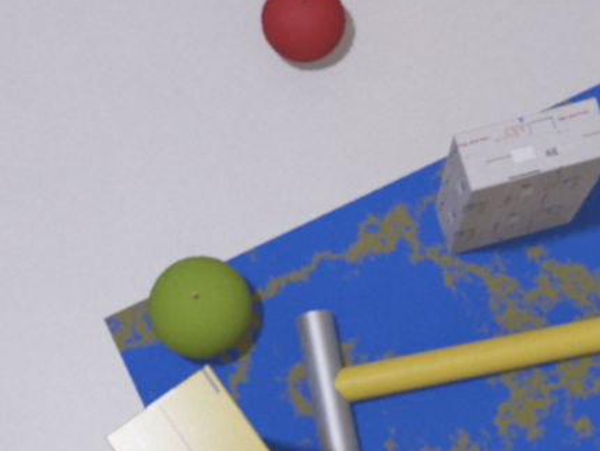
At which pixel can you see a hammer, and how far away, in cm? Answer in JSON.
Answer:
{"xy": [469, 360], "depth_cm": 90.9}

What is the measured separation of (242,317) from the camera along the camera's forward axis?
2.946 ft

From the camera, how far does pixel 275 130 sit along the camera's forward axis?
3.239 ft

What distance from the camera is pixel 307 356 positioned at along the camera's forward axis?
0.917 metres

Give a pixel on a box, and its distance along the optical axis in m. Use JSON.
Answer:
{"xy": [521, 175], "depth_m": 0.799}

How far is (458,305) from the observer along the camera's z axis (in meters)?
0.946

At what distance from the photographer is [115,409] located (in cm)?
93.3

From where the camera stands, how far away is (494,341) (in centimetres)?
91.6
